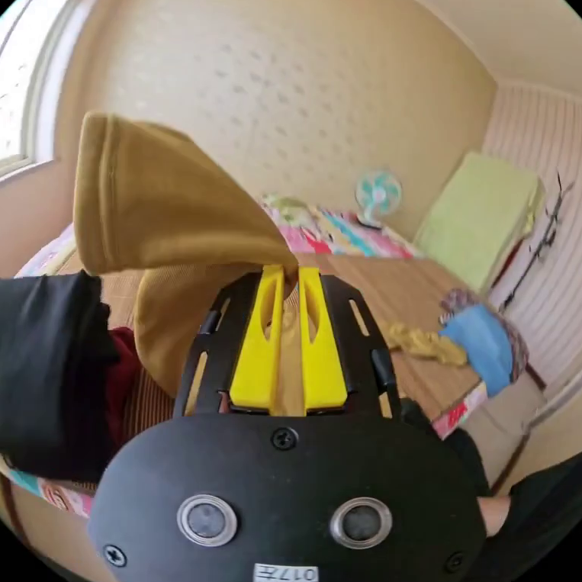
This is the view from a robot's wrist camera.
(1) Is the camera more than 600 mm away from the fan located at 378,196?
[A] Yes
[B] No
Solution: [A]
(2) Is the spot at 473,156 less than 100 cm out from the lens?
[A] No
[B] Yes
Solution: [A]
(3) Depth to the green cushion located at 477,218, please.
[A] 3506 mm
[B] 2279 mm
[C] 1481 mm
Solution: [C]
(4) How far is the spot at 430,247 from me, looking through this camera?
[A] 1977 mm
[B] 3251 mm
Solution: [A]
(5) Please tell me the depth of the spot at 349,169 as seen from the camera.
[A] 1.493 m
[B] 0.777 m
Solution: [A]
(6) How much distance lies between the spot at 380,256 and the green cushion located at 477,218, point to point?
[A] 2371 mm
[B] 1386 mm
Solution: [B]
